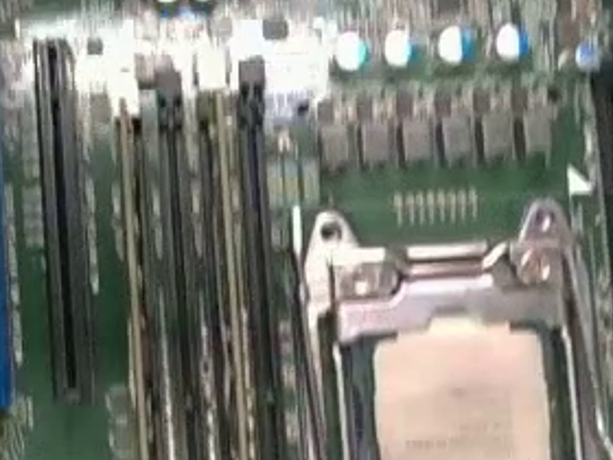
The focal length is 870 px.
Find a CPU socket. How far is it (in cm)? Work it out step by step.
Position in the image: (458, 450)
Edge pixels: (304, 414), (604, 399)
Apparent size = √((604 - 304)² + (414 - 399)²) = 300 px
Actual size ≈ 7.6 cm
Depth = focal length · actual size / apparent size = 870 · 7.6 / 300 = 22.0 cm
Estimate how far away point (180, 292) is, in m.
0.221
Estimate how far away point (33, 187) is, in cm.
22.3
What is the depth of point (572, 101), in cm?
22.7
